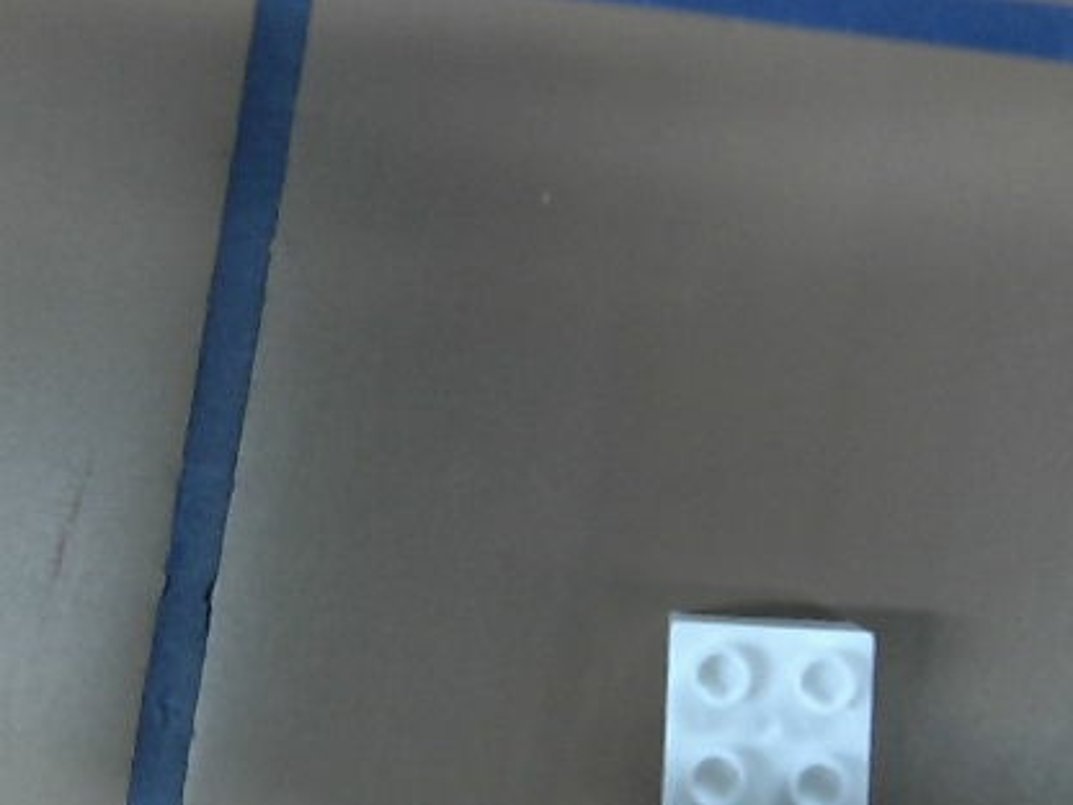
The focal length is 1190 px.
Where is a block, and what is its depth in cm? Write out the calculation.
Pixel: (769, 697)
Edges: (665, 721), (869, 730)
Apparent span = sqrt((869 - 665)^2 + (730 - 721)^2) = 204 px
Actual span: about 3.1 cm
Distance = focal length * actual span / apparent span = 1190 * 3.1 / 204 = 18.1 cm
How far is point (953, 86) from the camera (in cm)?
21.0
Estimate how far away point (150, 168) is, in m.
0.219
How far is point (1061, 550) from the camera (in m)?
0.204
